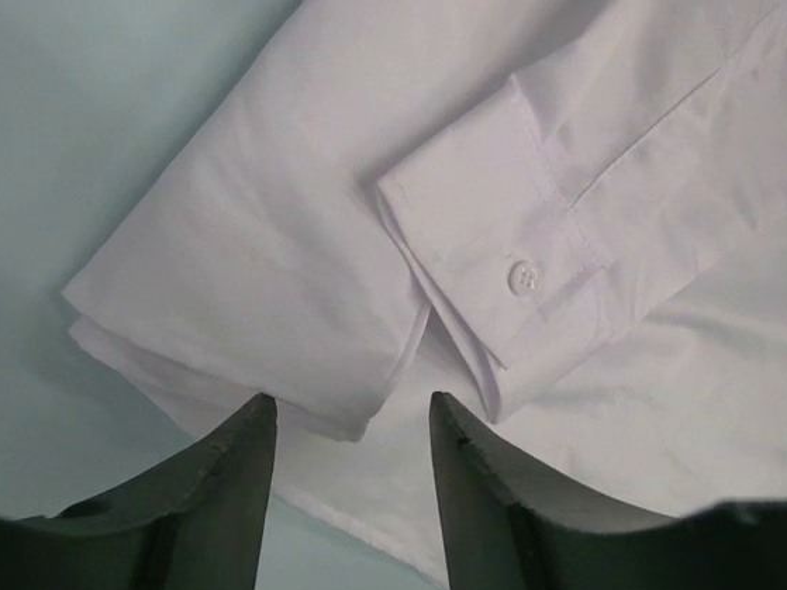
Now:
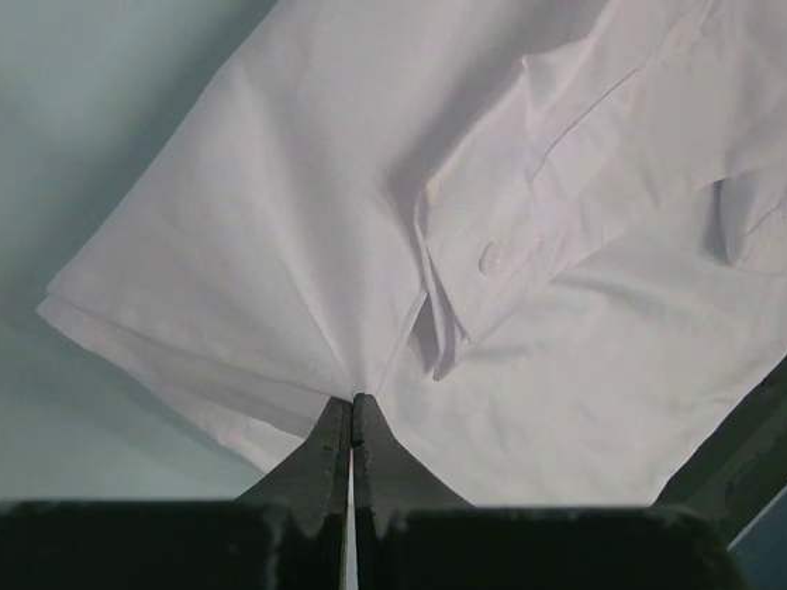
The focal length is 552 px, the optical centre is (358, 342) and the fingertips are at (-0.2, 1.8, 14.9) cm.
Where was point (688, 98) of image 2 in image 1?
[783, 107]
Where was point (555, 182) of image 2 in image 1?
[618, 203]
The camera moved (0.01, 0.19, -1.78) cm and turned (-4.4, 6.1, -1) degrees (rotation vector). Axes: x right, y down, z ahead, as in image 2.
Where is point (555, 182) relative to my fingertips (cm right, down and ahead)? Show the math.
Match in image 1: (618, 203)
Lens distortion: too large to triangulate
Estimated depth ≈ 21.0 cm
Right of the camera = (x − centre x) × depth / focal length = (555 − 358) × 21.0 / 552 = 7.5 cm
Down from the camera = (y − centre y) × depth / focal length = (182 − 342) × 21.0 / 552 = -6.1 cm
From the fingertips = (right, down, depth) − fingertips = (7.5, -6.1, 21.0) − (-0.2, 1.8, 14.9) = (7.7, -7.9, 6.1) cm
Is that point where the fingertips would close? no
